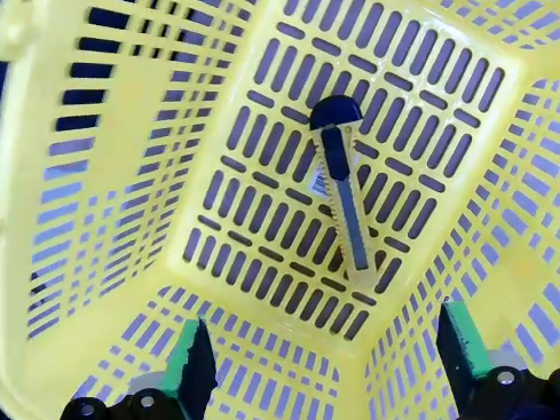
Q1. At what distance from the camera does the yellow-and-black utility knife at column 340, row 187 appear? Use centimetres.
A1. That's 28.6 centimetres.

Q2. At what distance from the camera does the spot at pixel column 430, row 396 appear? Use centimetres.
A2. That's 21.4 centimetres.

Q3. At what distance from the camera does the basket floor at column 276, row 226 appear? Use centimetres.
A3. That's 32.0 centimetres.

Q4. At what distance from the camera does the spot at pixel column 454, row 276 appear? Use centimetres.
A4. That's 24.9 centimetres.

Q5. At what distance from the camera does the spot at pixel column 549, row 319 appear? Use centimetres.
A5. That's 14.9 centimetres.

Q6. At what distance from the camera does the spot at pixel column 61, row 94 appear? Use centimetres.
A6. That's 14.7 centimetres.

